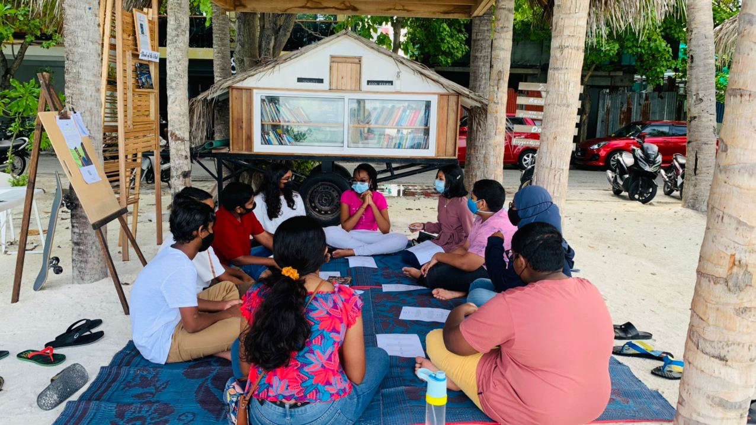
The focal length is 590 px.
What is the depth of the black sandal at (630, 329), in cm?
441.8
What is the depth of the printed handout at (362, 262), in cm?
596.5
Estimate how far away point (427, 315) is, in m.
4.504
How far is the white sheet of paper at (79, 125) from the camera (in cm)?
502.7
